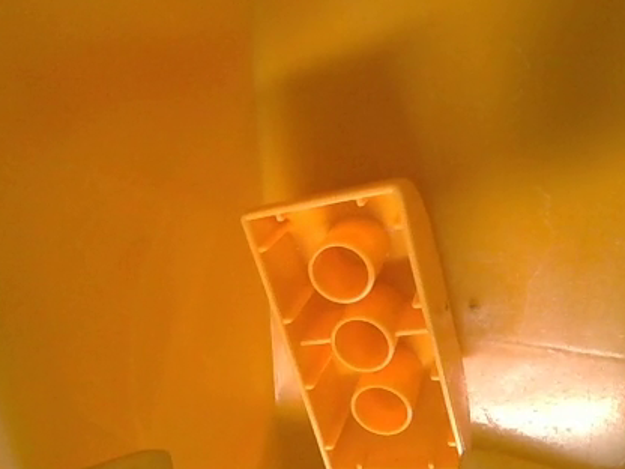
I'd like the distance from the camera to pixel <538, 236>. about 12.1 centimeters
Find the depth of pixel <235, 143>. about 12.3 centimeters
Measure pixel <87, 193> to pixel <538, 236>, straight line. about 8.7 centimeters
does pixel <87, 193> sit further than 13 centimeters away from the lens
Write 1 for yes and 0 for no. 0
